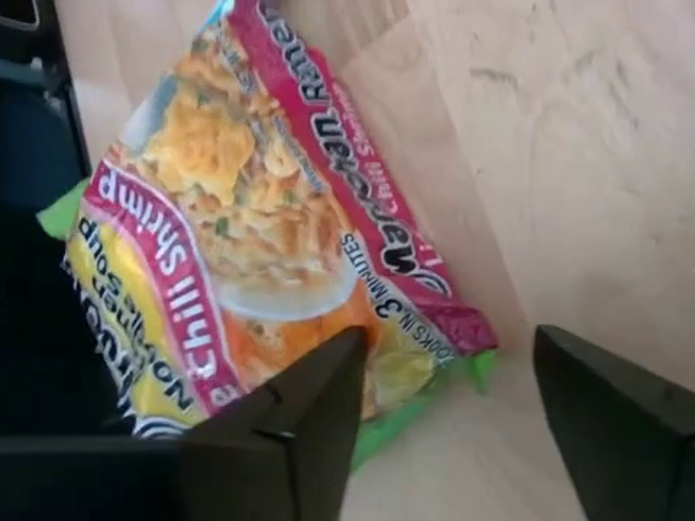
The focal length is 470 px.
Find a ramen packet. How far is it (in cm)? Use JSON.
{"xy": [248, 246], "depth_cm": 11.7}
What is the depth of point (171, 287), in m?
0.125
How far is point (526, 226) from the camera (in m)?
0.117
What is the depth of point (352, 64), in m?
0.144
